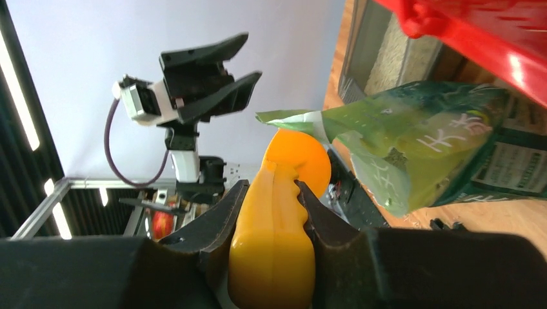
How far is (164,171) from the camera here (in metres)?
1.06

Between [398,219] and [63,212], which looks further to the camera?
[63,212]

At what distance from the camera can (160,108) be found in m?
0.39

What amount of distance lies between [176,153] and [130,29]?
483mm

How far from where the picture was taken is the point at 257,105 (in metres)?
1.02

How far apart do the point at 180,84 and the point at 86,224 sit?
386.2 centimetres

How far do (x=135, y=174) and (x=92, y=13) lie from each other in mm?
571

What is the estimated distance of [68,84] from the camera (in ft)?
2.81

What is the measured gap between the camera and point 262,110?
1.03m

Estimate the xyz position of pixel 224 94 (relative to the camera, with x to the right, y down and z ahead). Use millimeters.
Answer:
(-62, -78, 368)

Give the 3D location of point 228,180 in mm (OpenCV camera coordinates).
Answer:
(-115, 76, 763)

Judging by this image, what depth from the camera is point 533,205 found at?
320 mm

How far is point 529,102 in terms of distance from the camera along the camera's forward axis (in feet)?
0.90

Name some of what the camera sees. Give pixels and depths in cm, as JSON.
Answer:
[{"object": "scoop handle", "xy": [277, 244], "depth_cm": 7.4}]

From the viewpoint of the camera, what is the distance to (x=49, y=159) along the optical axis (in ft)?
8.39

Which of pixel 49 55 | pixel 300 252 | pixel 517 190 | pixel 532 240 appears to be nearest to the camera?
pixel 532 240

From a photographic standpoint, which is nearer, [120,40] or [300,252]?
[300,252]
